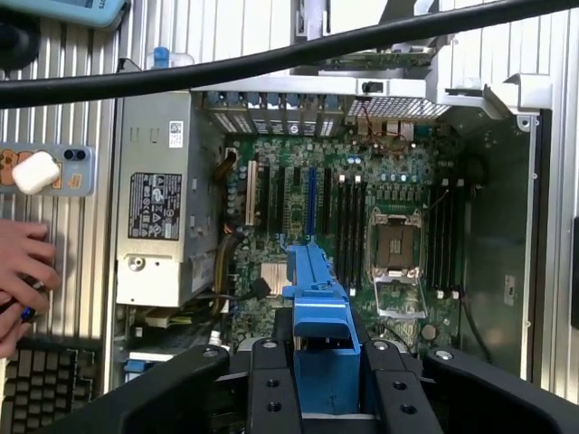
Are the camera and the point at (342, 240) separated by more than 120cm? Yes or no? No.
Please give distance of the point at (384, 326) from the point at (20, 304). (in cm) 49.1cm.
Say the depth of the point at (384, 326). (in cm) 47.4cm.
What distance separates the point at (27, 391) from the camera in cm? 48.1cm.
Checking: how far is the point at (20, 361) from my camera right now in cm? 48.0cm.
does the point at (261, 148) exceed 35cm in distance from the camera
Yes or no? Yes.
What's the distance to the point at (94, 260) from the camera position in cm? 51.4cm.
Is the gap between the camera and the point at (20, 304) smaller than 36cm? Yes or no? No.
